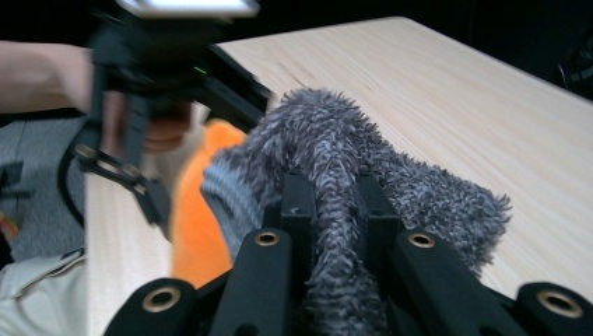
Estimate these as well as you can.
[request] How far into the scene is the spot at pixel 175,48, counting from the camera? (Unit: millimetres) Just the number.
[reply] 171
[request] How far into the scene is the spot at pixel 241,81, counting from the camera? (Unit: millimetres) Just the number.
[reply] 200
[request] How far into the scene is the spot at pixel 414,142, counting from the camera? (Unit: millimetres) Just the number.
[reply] 320
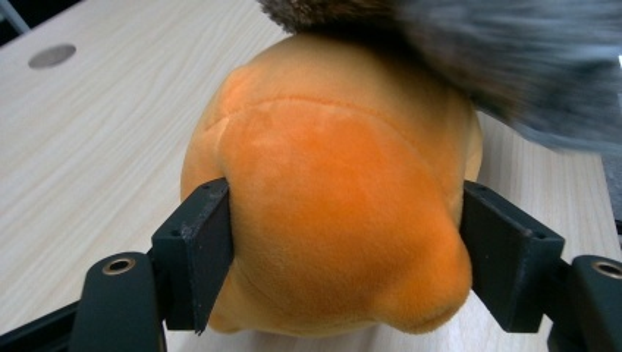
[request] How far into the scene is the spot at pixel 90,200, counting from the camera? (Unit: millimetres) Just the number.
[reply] 221
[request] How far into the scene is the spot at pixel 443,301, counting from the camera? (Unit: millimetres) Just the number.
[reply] 71
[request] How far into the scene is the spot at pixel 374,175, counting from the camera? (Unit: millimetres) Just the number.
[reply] 74
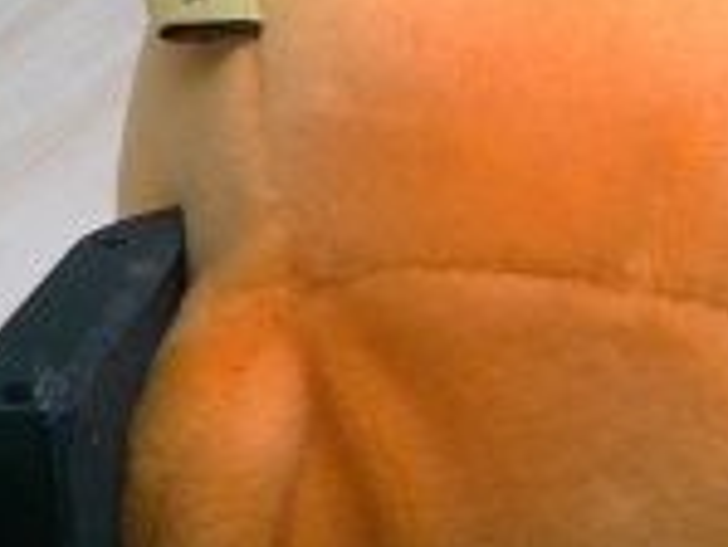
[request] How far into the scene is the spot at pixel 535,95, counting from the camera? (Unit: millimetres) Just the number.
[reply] 71
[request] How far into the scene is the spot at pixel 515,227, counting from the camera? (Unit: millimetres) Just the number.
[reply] 71
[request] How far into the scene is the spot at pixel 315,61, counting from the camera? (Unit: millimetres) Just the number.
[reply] 75
